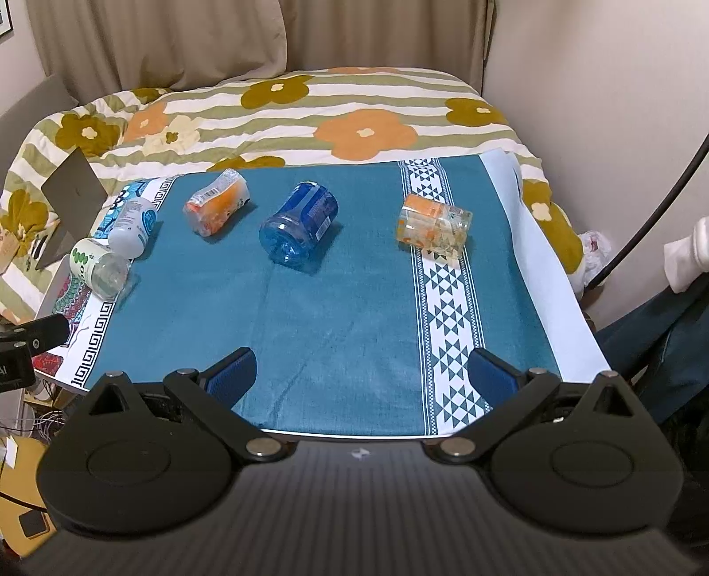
Which is nearer to us in this shot, the blue cup located at [299, 230] or the wall located at [598, 89]?
the blue cup
What is the depth value of the green-dotted cup located at [98, 267]? Give it in centimeters. Say it as you would aloud.
thirty-two centimetres
The green-dotted cup located at [98, 267] to the blue cup located at [299, 230], how far? Give it in centimeters. Say it as you would aloud.
twenty-eight centimetres
